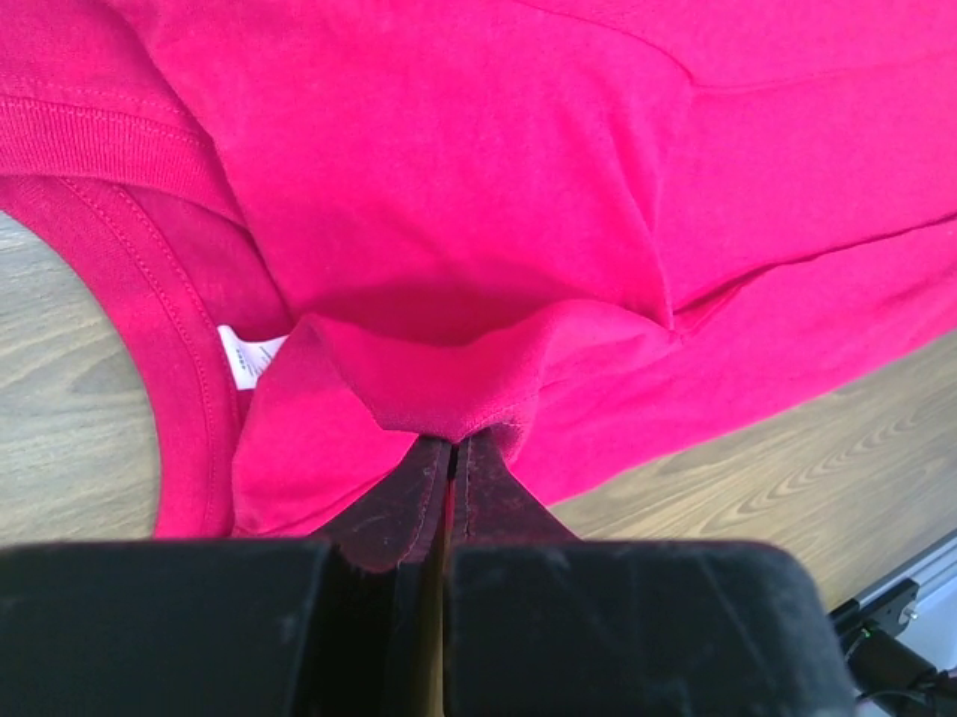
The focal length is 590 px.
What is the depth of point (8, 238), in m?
0.169
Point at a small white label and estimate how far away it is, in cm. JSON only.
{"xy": [247, 357], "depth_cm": 21.0}
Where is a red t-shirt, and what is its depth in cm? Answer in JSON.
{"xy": [606, 230], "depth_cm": 25.9}
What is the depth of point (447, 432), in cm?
12.6
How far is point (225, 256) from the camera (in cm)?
19.3
